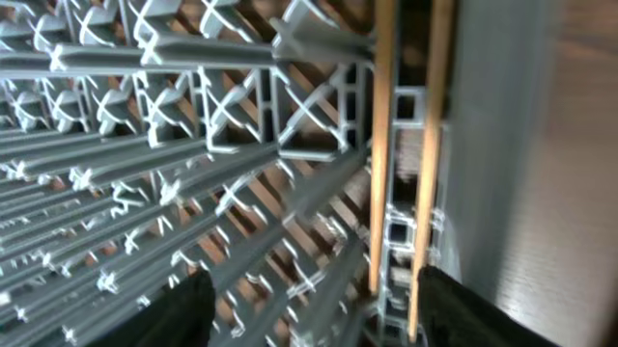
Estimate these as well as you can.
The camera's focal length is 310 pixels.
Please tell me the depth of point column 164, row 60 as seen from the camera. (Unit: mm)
107

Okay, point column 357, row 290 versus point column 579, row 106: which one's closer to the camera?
point column 579, row 106

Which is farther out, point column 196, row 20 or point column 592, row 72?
point column 196, row 20

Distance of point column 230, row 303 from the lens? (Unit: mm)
234

